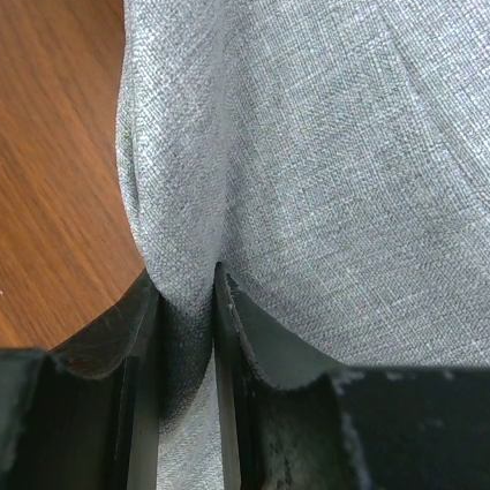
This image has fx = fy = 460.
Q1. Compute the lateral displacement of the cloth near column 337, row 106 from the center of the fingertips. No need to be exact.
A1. Right 0.04 meters

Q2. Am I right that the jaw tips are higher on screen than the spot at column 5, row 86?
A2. No

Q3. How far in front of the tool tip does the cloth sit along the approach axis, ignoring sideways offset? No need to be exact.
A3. Approx. 0.02 meters

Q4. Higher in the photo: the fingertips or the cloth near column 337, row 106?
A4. The cloth near column 337, row 106

